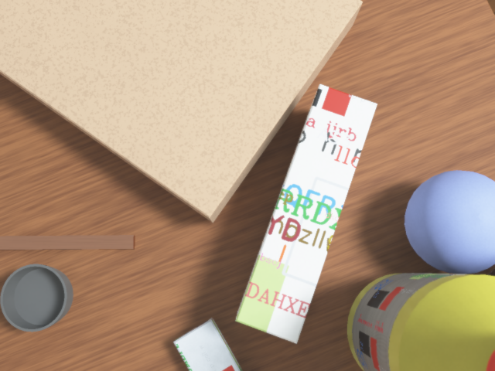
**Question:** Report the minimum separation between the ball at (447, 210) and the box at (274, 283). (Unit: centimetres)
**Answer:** 3.7 cm.

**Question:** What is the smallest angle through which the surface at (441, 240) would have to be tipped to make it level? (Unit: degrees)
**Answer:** 49 deg.

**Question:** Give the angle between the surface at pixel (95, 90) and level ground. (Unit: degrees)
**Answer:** 0 deg.

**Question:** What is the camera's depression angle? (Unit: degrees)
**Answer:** 81 deg.

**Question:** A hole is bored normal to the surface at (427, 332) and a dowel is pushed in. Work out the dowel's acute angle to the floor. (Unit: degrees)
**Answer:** 34 deg.

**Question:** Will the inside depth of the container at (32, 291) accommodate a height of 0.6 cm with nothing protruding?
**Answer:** Yes.

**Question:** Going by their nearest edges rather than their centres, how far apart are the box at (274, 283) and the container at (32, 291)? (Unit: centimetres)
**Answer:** 9.5 cm.

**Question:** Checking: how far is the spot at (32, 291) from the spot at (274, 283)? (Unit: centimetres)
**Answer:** 14.6 cm.

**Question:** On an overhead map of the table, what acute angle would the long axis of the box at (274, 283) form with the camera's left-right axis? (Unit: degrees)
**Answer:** 70 deg.

